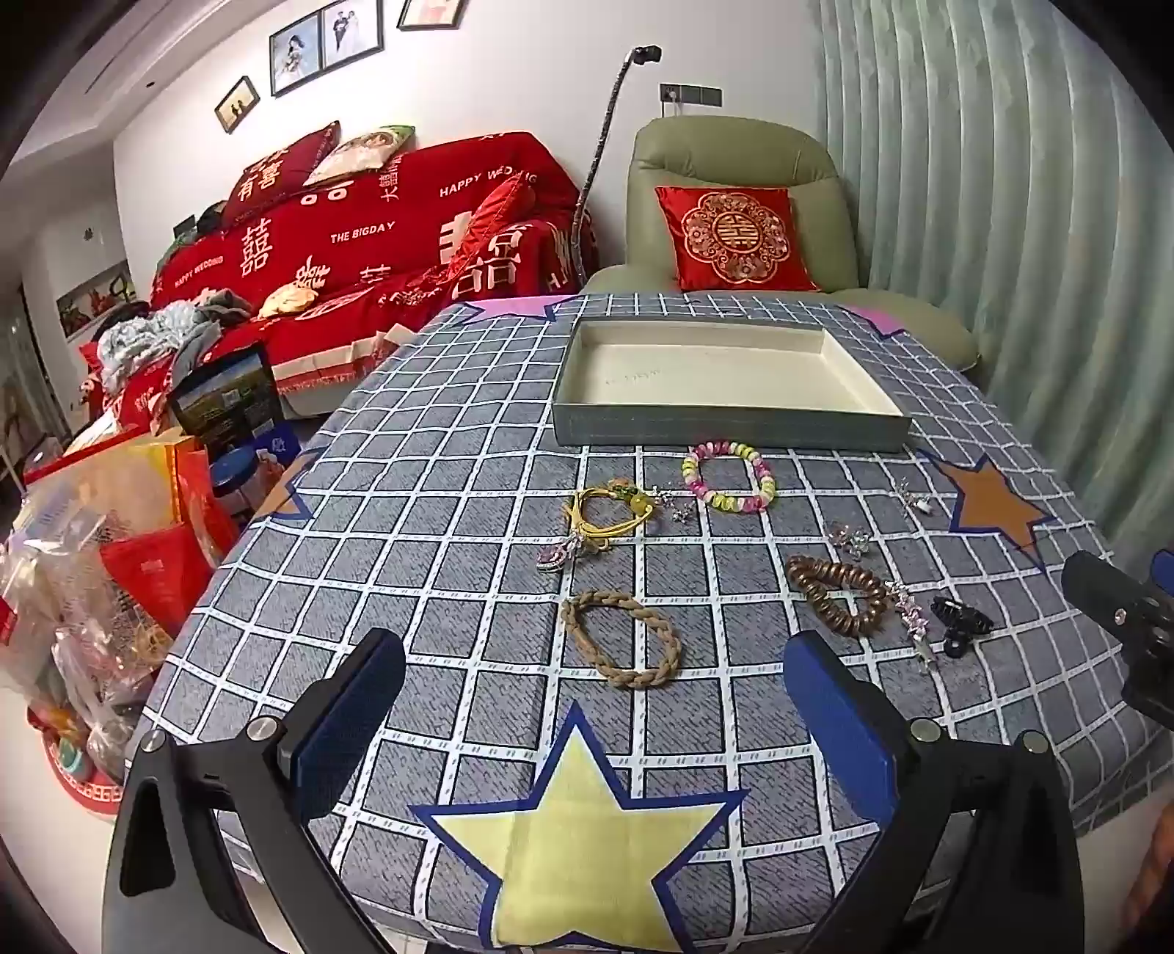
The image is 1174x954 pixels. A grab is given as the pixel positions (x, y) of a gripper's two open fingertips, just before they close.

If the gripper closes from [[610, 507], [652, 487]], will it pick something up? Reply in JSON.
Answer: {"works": true}

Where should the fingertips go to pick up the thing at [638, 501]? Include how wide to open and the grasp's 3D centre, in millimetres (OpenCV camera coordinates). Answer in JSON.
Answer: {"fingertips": [[593, 520], [670, 478]], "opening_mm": 65, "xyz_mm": [26, -2, 287]}

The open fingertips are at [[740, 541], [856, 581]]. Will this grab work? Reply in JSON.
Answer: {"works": false, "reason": "finger_hits_object"}

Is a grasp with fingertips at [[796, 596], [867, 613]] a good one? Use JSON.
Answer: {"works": false, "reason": "too_narrow"}

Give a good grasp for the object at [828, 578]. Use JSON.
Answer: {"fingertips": [[765, 597], [891, 594]]}

